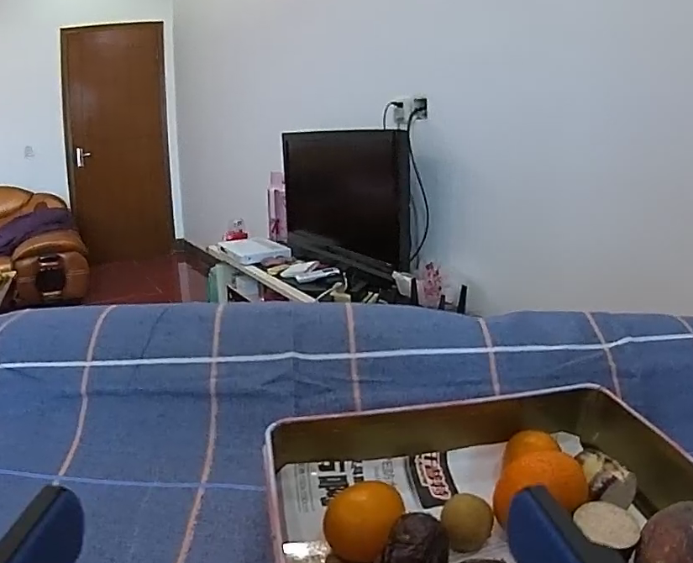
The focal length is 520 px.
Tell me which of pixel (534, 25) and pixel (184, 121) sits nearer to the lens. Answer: That would be pixel (534, 25).
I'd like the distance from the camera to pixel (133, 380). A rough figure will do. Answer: Around 308 millimeters.
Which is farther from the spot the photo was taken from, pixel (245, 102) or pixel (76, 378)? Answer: Pixel (245, 102) is the more distant one.
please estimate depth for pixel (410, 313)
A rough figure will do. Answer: The camera is 351 millimeters from pixel (410, 313).
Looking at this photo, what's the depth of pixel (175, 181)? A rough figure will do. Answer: 4215 millimeters.
